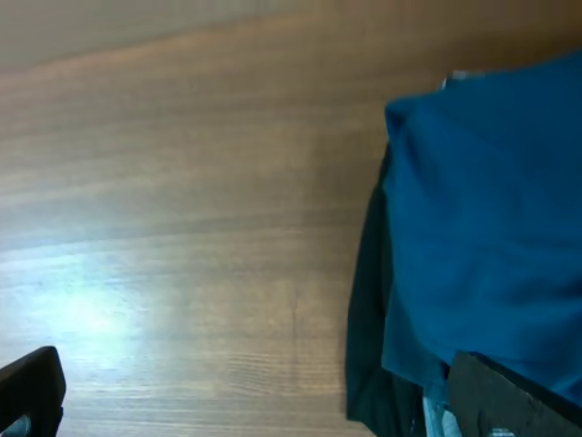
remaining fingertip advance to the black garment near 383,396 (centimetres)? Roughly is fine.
15
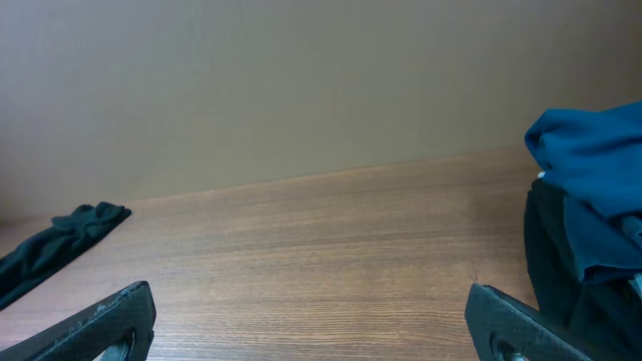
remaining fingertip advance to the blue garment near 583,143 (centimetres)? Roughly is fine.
20
